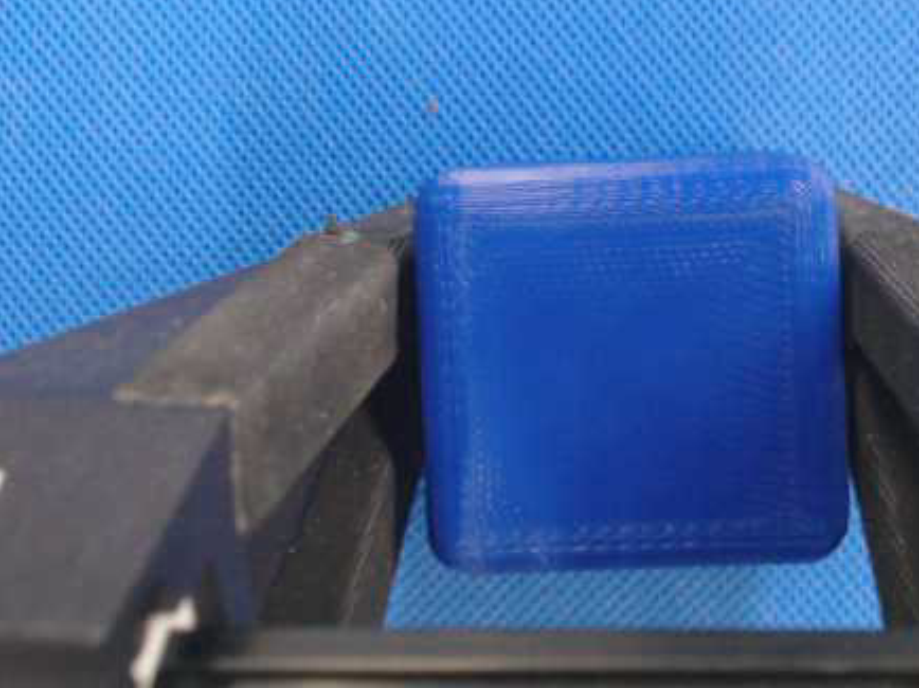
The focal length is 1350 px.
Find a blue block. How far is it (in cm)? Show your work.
Pixel: (634, 358)
Opposite edges: (423, 372), (838, 354)
Apparent size = √((838 − 423)² + (372 − 354)²) = 415 px
True size ≈ 4.1 cm
Depth = focal length × true size ÷ apparent size = 1350 × 4.1 ÷ 415 = 13.3 cm
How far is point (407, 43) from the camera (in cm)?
17.3
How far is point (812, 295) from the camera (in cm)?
13.3
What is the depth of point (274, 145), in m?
0.174
